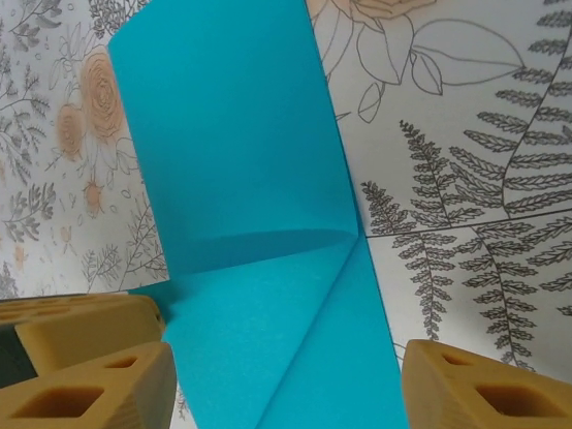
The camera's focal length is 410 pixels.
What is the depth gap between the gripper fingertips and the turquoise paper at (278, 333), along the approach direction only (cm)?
4.3 centimeters
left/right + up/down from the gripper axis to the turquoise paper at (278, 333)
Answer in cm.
left by 0.4 centimeters and down by 3.0 centimeters
